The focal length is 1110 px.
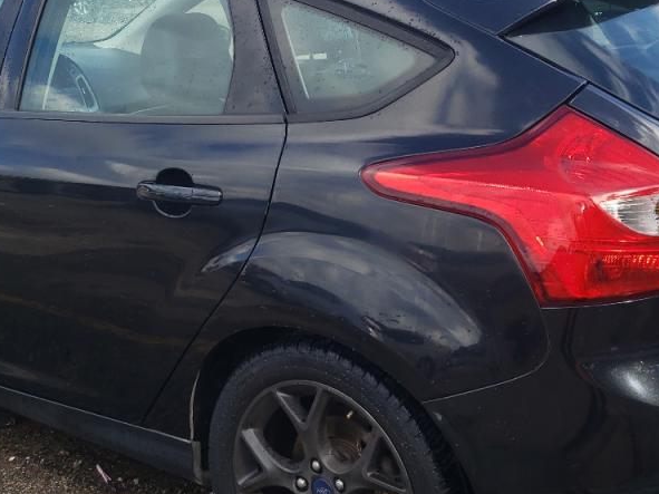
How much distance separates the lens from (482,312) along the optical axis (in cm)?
222

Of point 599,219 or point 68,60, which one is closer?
point 599,219

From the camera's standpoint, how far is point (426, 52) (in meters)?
2.41

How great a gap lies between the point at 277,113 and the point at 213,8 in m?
0.39

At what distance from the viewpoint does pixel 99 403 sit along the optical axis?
297cm

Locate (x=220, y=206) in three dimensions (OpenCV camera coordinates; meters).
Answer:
(-0.25, -0.09, 2.55)

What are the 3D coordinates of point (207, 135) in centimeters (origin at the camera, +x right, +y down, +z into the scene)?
(-29, -27, 263)

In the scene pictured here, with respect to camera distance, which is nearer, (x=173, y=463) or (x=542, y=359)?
(x=542, y=359)

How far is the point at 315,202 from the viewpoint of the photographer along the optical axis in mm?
2414

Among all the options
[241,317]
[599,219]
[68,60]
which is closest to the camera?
[599,219]

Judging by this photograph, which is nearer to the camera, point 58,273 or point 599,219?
point 599,219

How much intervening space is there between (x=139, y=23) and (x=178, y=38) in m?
0.17

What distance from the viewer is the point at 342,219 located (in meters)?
2.37

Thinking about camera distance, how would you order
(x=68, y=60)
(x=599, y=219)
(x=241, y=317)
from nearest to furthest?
(x=599, y=219), (x=241, y=317), (x=68, y=60)

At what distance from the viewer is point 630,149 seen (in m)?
2.21

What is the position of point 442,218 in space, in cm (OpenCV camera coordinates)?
(23, -6, 225)

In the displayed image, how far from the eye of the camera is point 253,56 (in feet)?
8.66

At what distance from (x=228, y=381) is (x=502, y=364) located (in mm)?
749

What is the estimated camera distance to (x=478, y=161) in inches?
88.8

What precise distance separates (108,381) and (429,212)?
1108mm

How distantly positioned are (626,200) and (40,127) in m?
1.57

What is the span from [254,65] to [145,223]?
466 mm

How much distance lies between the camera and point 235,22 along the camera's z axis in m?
2.69
